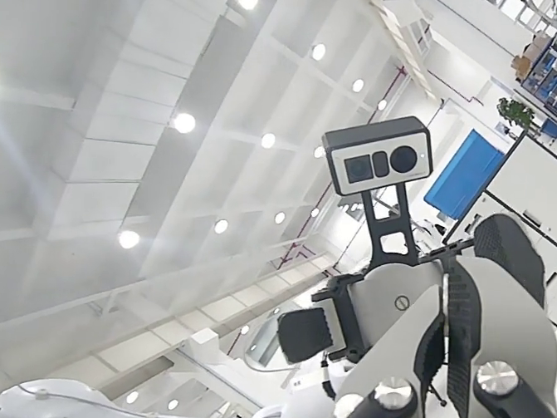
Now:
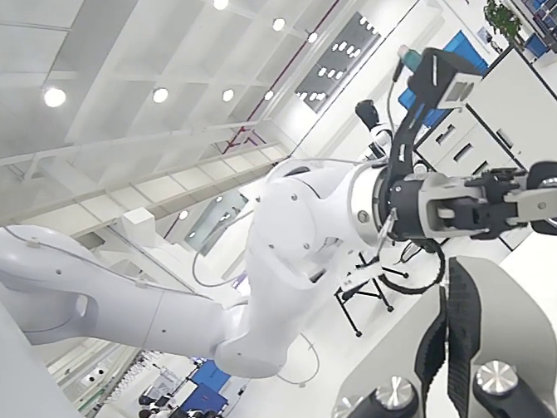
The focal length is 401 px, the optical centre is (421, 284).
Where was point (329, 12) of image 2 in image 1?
hidden
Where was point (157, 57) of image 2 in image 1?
[215, 195]
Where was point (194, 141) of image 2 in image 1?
[251, 262]
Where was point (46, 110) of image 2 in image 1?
[121, 251]
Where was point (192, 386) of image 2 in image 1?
out of view
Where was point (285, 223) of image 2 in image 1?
moved
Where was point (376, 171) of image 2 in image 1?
moved
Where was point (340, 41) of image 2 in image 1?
hidden
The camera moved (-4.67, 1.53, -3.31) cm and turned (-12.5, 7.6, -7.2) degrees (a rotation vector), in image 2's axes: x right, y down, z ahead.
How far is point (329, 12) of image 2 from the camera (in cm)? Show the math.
Same point in image 1: hidden, so can't triangulate
Depth by eye ≈ 527.1 cm
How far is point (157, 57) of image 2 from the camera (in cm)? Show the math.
Same point in image 1: (215, 195)
Lens distortion: too large to triangulate
Depth by eye ≈ 370.6 cm
